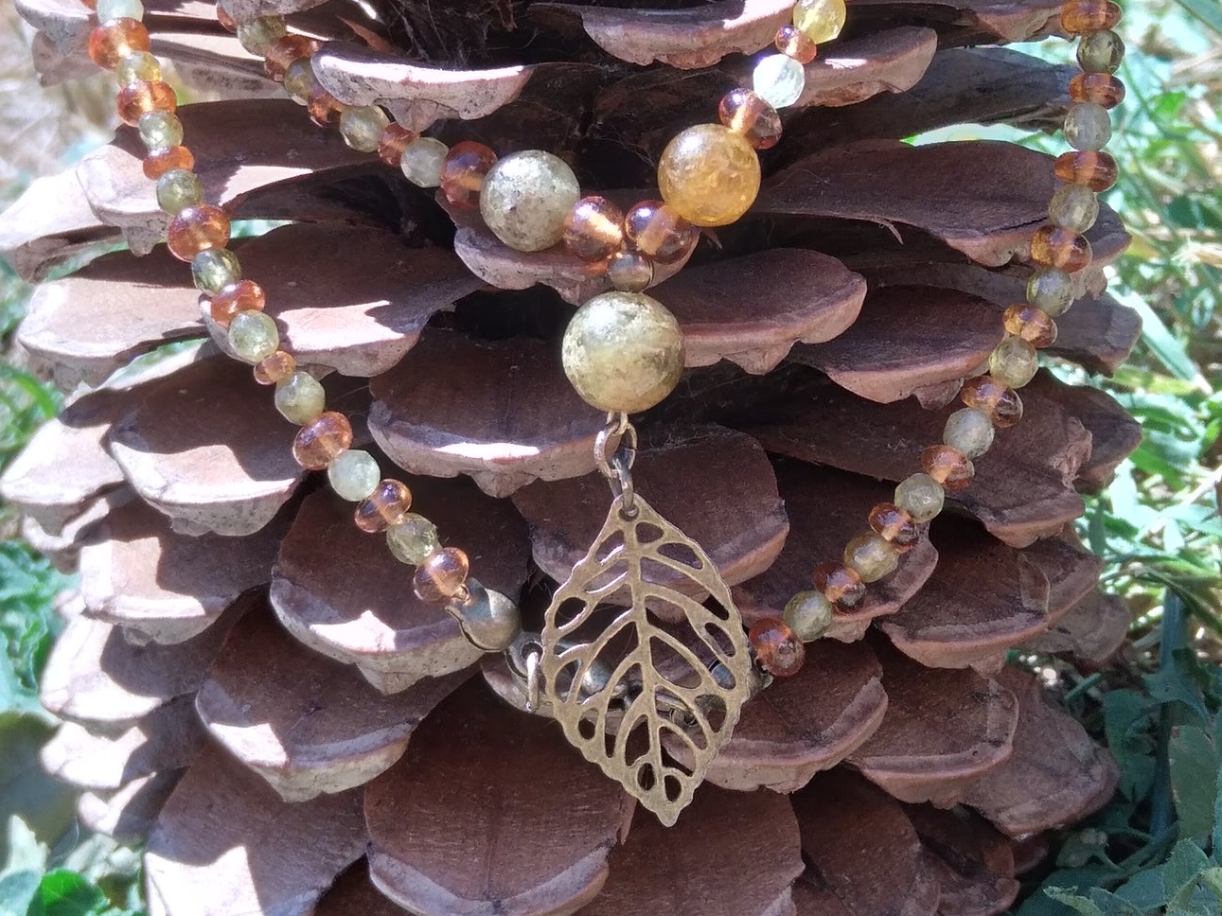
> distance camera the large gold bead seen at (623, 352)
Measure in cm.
17.3
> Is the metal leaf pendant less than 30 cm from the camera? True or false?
true
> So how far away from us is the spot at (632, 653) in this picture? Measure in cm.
18.4
